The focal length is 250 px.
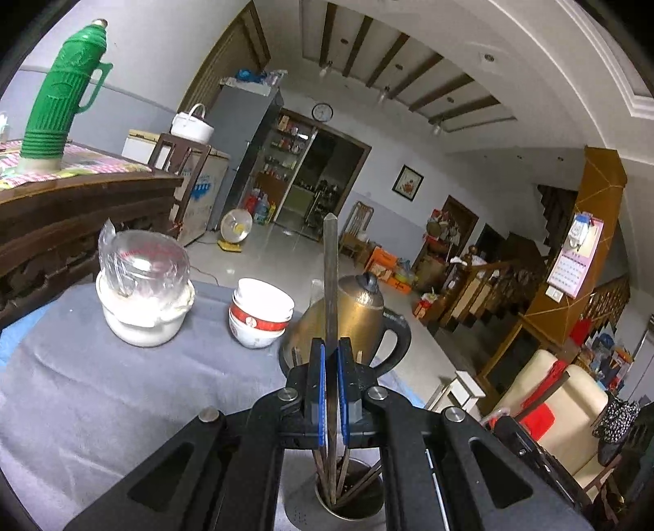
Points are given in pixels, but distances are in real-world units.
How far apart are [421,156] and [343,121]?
1.598 m

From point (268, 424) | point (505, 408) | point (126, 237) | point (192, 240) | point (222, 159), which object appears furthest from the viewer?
point (192, 240)

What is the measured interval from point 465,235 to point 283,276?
4.272m

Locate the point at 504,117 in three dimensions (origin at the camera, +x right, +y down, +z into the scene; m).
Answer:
(2.088, -1.922, 1.912)

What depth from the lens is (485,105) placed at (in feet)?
6.369

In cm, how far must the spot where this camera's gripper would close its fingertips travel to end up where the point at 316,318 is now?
28.4

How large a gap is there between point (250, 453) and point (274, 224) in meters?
4.486

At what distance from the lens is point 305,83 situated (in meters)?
3.417

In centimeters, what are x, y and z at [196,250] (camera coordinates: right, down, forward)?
(-120.6, -27.7, 210.2)

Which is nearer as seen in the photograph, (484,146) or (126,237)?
(126,237)

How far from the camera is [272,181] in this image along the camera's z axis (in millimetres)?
4083

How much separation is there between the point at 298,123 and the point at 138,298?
460.7 centimetres

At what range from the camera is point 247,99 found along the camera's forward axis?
207.7 cm

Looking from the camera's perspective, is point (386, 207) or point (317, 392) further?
point (386, 207)

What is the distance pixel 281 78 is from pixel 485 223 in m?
4.973

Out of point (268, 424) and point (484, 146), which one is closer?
point (268, 424)

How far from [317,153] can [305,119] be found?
2.495 feet

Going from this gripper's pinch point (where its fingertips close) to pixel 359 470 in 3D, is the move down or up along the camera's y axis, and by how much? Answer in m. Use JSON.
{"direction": "down", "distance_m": 0.175}

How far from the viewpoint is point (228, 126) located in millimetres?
2169

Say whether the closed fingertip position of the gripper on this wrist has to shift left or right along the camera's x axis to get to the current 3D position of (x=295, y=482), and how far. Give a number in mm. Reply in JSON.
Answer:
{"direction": "left", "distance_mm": 40}

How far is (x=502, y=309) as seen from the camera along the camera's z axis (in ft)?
9.766

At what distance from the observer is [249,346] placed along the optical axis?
45.0cm

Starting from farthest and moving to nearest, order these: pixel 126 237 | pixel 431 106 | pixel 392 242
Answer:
pixel 392 242, pixel 431 106, pixel 126 237

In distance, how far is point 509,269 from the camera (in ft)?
9.318

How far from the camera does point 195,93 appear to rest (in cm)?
165.5

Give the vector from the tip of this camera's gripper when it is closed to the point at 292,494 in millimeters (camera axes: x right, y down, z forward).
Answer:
(-41, 224, 89)

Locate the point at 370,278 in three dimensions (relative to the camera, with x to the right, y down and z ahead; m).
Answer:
(0.073, -0.003, 0.413)
